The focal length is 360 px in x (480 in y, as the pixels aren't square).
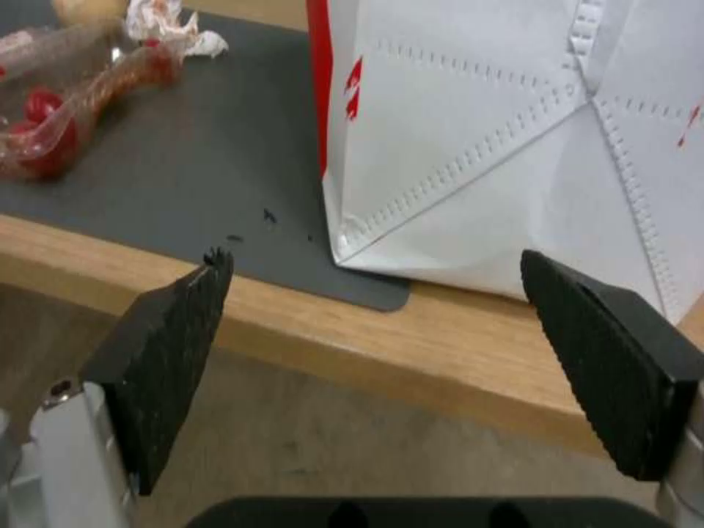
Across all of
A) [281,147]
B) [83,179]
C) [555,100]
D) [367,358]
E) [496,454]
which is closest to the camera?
[555,100]

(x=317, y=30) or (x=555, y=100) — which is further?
(x=317, y=30)

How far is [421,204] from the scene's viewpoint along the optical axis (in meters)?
0.188

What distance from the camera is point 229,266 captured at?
0.392 ft

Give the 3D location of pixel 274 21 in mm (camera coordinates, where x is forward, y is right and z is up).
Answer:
(519, -115, 267)

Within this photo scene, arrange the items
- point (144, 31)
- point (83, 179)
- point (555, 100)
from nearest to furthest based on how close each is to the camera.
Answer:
point (555, 100) → point (83, 179) → point (144, 31)

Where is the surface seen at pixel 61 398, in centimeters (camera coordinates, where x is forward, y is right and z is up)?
(6.5, -5.3, -1.8)

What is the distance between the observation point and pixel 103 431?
66mm

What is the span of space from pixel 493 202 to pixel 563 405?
0.087 metres

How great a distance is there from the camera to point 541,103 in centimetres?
15.4

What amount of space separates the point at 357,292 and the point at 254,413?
89.5 centimetres

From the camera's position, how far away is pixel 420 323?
205mm

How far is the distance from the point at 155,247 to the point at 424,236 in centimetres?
16.1

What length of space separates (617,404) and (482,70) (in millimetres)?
114

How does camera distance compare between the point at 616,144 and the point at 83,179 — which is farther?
the point at 83,179

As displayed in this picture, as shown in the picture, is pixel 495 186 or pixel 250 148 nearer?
pixel 495 186

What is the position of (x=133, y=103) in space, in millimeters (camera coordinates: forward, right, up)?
(320, -199, 110)

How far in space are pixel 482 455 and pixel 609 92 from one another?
99.4cm

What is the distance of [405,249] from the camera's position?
0.665ft

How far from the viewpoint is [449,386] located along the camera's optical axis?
189mm

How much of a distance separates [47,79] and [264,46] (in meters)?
0.225

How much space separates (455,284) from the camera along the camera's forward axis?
0.208m

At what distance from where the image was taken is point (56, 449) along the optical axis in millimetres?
59
